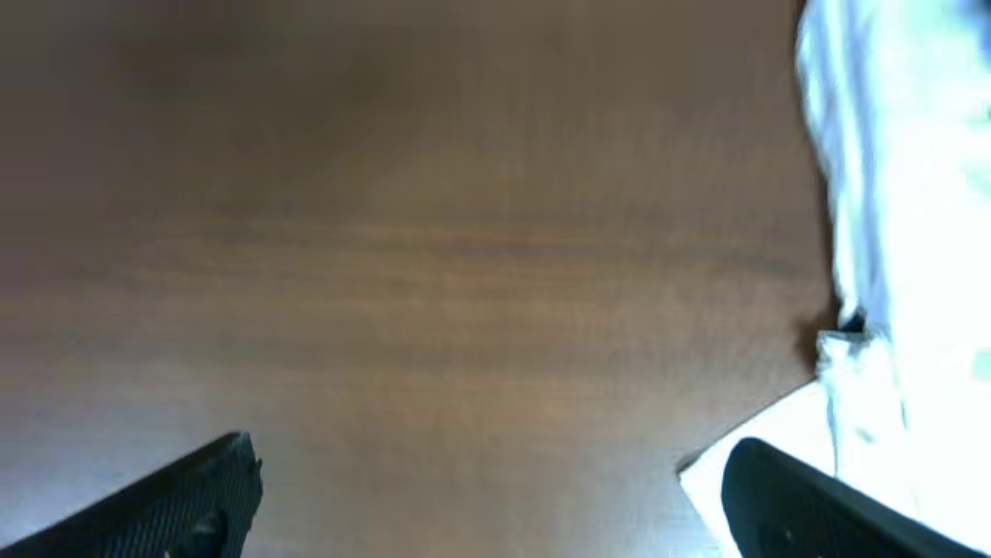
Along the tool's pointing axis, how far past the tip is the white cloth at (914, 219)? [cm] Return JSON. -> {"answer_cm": 18.6}
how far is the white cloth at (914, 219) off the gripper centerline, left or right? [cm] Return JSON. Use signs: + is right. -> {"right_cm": 22.6}
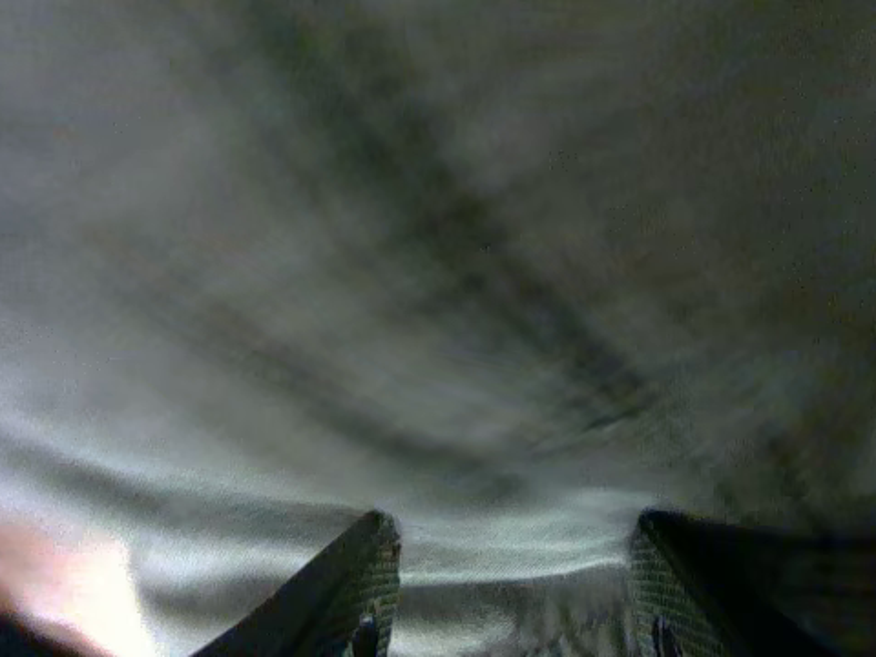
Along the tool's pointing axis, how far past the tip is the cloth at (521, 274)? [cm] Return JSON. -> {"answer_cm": 0.9}
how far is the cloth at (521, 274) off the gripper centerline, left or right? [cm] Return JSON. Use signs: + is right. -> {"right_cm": 0.1}
